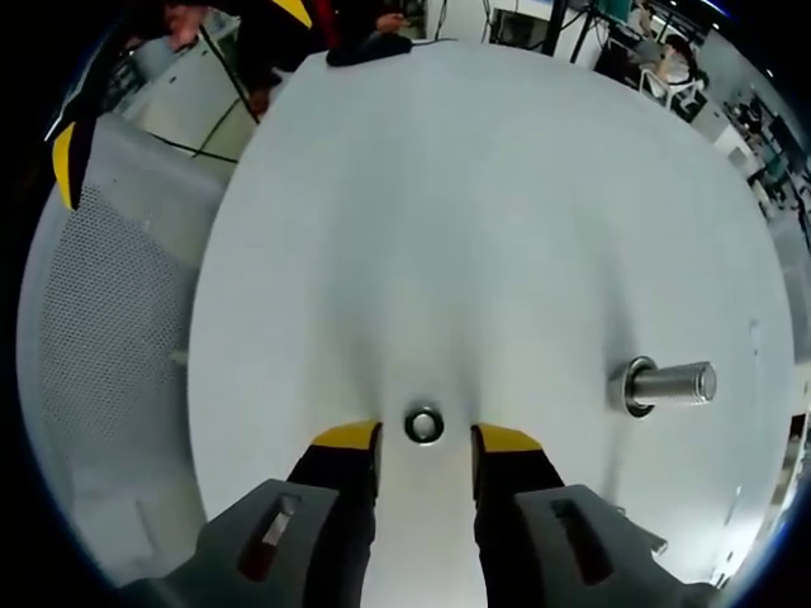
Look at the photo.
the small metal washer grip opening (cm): 1.9
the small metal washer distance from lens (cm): 12.2
